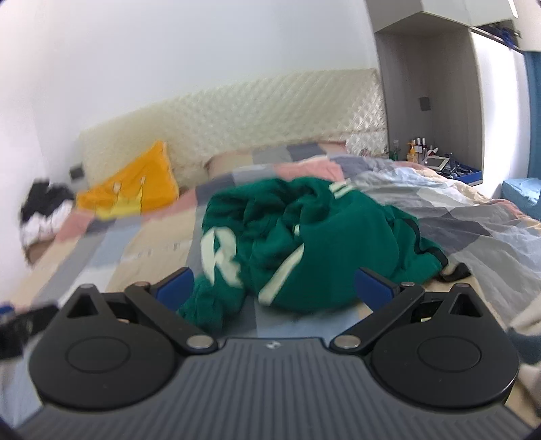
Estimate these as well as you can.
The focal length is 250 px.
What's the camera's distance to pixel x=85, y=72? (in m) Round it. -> 1.04 m, roughly.
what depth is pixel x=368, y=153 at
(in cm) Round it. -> About 132 cm.
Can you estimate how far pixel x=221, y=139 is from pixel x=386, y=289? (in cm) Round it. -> About 123 cm, straight-line.
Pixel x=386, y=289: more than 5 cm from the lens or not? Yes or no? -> yes
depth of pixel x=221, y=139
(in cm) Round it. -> 122 cm from the camera.
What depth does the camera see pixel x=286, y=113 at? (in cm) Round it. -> It's 121 cm away.
